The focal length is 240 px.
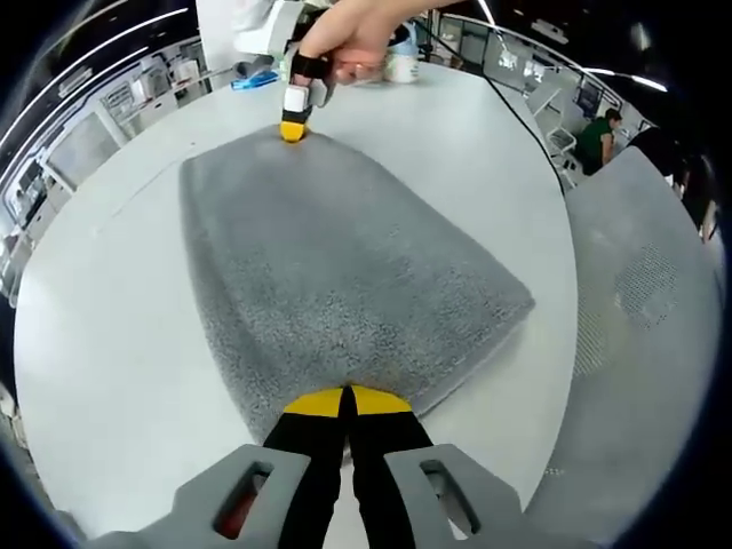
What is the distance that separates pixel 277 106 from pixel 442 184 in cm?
38.8

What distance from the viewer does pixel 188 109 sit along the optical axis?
0.522 meters

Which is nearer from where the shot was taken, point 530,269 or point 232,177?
point 530,269

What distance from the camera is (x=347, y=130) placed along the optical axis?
294 millimetres

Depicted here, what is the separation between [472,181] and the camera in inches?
9.24

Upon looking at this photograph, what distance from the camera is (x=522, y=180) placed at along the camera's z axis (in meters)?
0.253

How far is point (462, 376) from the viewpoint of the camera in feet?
0.349

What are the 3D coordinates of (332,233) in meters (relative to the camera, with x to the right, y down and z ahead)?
(-0.017, -0.030, 0.163)

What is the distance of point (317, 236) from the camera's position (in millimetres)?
162

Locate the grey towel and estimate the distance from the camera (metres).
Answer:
(343,275), 0.143 metres

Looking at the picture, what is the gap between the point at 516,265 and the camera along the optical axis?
6.85 inches

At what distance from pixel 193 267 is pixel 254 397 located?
0.112 meters

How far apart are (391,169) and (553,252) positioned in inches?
7.51

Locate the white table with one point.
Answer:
(114, 332)

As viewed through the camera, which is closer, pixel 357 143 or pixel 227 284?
pixel 227 284

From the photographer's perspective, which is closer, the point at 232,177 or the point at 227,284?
the point at 227,284

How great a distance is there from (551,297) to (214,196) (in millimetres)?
317

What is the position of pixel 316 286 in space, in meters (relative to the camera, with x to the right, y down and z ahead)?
(-0.024, 0.005, 0.139)

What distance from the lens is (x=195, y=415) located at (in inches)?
4.18
